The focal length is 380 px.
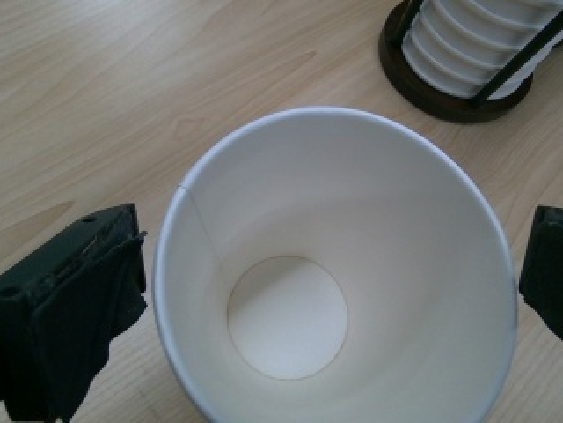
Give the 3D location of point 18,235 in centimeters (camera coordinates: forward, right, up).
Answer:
(19.2, -13.1, -1.2)

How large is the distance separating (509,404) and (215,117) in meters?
0.220

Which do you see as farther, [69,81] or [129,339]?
[69,81]

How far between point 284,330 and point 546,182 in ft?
0.637

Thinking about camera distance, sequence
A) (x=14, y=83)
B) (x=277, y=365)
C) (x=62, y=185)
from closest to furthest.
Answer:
1. (x=277, y=365)
2. (x=62, y=185)
3. (x=14, y=83)

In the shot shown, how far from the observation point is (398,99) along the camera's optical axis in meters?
0.249

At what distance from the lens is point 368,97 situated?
0.247 metres

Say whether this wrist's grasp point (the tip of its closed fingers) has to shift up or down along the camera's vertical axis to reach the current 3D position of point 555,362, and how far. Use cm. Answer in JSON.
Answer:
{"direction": "down", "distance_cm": 7.3}

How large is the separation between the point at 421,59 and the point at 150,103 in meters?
0.167

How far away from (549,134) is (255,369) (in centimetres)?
24.4

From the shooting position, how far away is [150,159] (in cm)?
21.5

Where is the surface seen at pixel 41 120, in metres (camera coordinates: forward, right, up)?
(0.216, -0.135, 0.051)

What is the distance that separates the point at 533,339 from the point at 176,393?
0.603ft

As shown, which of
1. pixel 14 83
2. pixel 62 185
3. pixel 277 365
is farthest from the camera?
pixel 14 83

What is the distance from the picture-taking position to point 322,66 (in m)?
0.253

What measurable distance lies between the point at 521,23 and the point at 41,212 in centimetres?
25.9

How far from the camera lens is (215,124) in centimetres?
22.7

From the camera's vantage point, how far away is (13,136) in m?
0.211

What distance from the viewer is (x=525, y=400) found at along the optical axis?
18.6 cm

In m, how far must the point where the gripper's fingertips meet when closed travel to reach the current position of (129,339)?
0.119

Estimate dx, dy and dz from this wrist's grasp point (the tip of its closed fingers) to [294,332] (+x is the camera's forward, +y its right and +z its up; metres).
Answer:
(0.061, -0.007, -0.048)

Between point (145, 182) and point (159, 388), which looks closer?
point (159, 388)

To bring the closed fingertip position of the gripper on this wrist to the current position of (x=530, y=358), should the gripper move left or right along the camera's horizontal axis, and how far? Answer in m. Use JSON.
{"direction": "right", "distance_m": 0.117}

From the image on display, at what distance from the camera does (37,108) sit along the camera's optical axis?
21.9 centimetres

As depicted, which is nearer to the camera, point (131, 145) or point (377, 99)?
point (131, 145)

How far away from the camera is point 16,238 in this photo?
0.191 m

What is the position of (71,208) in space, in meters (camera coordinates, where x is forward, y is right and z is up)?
(0.200, -0.109, 0.001)
